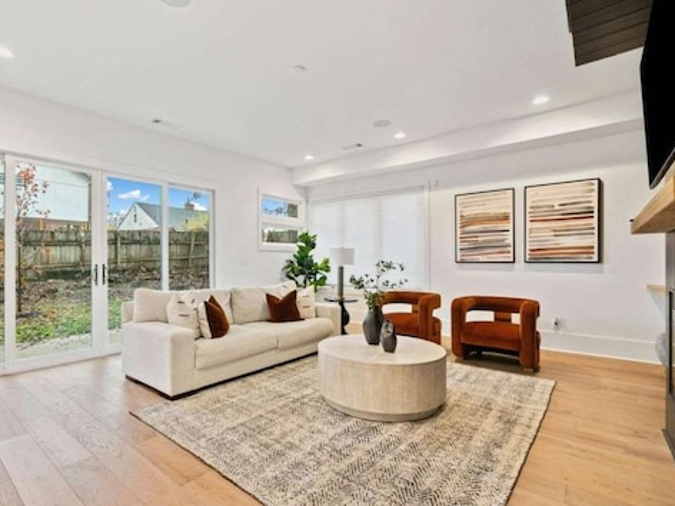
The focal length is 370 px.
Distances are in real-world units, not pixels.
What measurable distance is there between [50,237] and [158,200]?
1355 mm

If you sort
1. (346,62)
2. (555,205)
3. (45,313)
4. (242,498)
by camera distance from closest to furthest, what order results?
(242,498) < (346,62) < (45,313) < (555,205)

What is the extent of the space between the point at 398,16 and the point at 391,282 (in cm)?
414

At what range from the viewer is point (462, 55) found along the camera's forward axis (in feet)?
10.4

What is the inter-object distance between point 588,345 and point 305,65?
4469 mm

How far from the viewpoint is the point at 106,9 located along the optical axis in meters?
2.42

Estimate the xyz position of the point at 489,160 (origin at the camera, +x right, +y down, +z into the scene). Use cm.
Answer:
(206, -127, 529)

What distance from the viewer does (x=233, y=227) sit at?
19.4 ft

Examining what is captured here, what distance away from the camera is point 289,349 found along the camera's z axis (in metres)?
3.99

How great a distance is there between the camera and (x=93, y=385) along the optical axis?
3.29 m

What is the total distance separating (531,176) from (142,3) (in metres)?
4.65

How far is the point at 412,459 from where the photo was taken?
218 cm

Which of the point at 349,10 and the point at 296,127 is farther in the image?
the point at 296,127

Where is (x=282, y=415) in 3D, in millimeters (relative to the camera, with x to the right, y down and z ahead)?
(-413, 1174, 2711)

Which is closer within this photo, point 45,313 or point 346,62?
point 346,62

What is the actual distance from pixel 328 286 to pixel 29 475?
5.44m

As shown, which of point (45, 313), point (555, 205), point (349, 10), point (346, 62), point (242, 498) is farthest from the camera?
point (555, 205)

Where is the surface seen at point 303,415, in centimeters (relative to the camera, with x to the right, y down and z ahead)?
(-26, 117, 272)

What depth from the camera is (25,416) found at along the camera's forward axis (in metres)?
2.61

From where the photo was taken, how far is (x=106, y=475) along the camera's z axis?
1.94 m

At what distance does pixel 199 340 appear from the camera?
3272 mm

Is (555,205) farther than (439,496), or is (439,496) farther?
(555,205)

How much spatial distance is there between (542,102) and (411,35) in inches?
82.9
